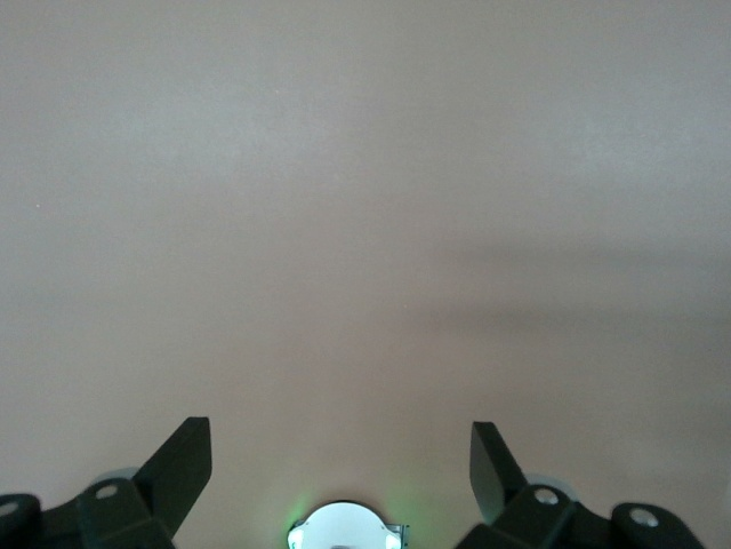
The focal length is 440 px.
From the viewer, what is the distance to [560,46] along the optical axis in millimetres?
576

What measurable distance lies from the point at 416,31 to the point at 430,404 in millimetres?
531

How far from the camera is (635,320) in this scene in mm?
653

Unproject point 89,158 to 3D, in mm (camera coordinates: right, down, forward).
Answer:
(-393, -170, 618)

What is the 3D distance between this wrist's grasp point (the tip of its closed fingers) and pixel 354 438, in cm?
57.2

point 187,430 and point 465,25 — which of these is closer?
point 187,430

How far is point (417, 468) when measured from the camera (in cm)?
71.2

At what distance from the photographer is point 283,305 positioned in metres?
0.658

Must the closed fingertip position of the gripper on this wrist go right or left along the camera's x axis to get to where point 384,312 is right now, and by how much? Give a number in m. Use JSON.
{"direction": "right", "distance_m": 0.033}

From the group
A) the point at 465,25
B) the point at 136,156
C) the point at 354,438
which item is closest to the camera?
the point at 465,25

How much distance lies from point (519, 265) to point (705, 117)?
31.3 centimetres

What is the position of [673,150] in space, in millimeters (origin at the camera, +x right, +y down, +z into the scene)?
(417, -177, 601)

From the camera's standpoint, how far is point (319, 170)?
616 millimetres

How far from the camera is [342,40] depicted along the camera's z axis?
0.580 meters

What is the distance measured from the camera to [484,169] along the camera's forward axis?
0.612 m

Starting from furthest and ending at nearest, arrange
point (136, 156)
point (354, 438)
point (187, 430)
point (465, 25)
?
point (354, 438) > point (136, 156) > point (465, 25) > point (187, 430)

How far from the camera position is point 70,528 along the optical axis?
0.324 feet

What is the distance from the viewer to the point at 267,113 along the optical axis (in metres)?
0.601

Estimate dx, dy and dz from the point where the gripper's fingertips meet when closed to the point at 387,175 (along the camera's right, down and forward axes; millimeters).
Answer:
(36, -206, 451)

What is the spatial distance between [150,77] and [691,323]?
0.848 m

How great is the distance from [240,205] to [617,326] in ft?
1.904

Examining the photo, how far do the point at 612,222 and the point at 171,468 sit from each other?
0.656 metres

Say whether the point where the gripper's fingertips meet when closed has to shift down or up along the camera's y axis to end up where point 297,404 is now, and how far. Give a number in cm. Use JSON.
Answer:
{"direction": "down", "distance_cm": 13.3}

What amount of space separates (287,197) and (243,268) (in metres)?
0.122

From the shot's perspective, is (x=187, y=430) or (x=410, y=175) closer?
(x=187, y=430)

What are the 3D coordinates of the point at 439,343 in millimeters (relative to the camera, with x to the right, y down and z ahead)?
(105, 97, 667)
